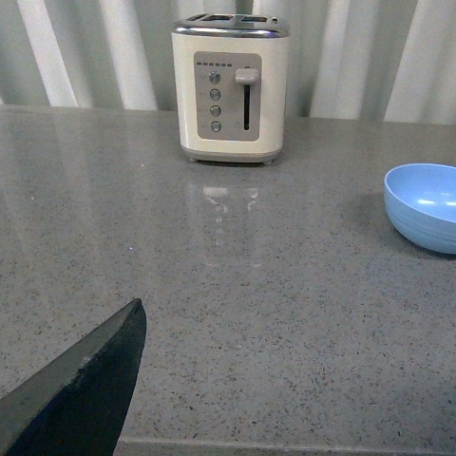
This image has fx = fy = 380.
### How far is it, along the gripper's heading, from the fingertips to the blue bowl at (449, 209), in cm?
About 31.0cm.

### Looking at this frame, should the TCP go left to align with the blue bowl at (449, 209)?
No.

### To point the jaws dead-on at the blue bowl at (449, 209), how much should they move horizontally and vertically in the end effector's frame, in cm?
Right 20.3cm, down 12.2cm.

